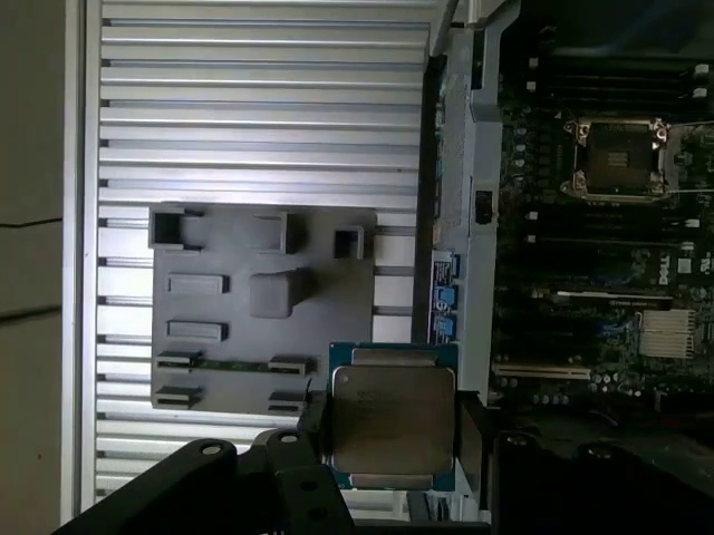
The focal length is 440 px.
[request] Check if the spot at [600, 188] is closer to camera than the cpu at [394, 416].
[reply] no
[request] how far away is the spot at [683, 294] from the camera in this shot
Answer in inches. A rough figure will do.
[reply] 16 in
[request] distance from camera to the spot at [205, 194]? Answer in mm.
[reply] 438 mm
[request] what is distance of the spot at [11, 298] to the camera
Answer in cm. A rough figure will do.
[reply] 130 cm
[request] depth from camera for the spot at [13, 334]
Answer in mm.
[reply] 1318 mm
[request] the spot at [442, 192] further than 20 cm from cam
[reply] yes
